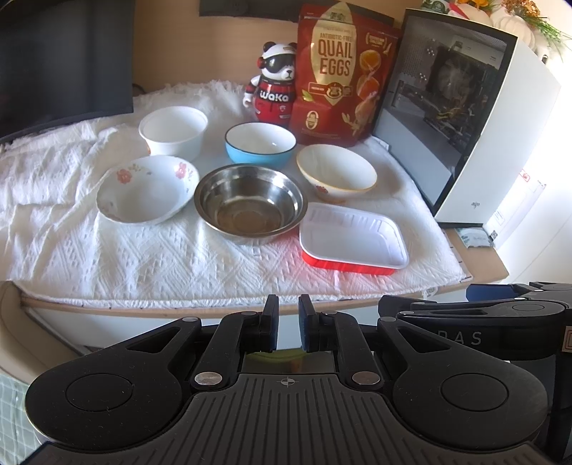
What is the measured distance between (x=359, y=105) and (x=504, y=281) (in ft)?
1.802

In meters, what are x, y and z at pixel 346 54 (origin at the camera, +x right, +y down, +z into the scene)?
(0.136, -0.403, 0.483)

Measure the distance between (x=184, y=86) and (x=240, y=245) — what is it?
470 mm

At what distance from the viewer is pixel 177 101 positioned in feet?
1.902

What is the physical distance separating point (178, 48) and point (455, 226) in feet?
2.612

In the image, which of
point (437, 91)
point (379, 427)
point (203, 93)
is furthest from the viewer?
point (203, 93)

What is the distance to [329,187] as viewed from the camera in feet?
1.410

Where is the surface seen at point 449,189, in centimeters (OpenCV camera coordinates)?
(31.0, -8.9, 43.4)

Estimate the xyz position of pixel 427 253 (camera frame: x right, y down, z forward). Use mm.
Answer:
(263, 31, 448)

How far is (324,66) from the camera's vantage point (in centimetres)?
49.1

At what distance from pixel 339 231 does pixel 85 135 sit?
60.7 centimetres

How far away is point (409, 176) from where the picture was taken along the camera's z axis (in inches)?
21.53

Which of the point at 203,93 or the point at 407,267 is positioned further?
the point at 203,93

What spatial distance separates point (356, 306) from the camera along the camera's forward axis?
37.3 cm

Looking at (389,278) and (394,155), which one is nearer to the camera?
(389,278)

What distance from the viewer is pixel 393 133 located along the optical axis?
613mm

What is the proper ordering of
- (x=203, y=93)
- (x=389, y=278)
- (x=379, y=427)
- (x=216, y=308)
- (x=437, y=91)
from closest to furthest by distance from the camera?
(x=379, y=427), (x=216, y=308), (x=389, y=278), (x=437, y=91), (x=203, y=93)

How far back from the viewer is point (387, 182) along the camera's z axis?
0.578 m

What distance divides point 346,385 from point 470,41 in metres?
0.592

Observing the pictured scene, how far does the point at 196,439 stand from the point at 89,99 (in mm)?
710

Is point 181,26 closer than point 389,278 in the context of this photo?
No

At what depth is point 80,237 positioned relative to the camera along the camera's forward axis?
0.357 meters

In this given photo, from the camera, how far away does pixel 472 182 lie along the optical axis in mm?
421
